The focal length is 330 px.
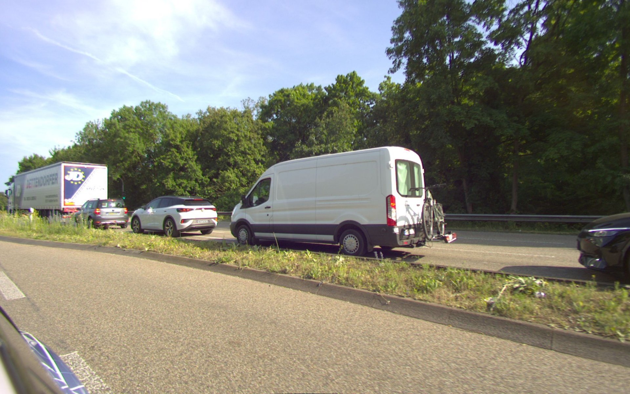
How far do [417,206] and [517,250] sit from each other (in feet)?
11.0

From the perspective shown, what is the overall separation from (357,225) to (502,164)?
16.2 meters

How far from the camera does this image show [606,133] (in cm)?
1526

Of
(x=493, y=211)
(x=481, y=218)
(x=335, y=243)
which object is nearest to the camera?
(x=335, y=243)

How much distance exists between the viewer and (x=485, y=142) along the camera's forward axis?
64.7ft

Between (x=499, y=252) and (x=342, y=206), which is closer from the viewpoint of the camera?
(x=342, y=206)

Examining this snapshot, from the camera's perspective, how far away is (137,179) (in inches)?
2042

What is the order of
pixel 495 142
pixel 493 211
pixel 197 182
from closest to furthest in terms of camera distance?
pixel 495 142 → pixel 493 211 → pixel 197 182

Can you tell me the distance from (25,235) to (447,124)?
20.8 metres

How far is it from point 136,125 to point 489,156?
138 ft

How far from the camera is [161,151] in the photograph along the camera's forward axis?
50.3 m

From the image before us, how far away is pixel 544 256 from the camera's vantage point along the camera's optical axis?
7201 millimetres

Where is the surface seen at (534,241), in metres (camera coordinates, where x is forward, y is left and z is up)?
(10.84, -7.43, -1.46)

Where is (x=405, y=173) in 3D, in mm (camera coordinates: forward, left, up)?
(6968, -2029, 468)

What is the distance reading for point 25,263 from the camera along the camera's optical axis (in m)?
8.30

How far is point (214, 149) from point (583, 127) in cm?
3603

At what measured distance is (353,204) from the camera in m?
7.23

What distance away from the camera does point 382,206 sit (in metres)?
6.81

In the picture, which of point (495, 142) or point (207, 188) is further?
point (207, 188)

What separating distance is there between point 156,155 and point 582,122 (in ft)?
149

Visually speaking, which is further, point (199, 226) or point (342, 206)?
point (199, 226)

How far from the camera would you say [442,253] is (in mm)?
7889

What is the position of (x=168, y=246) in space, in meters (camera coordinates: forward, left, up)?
(9.17, 3.96, -1.38)
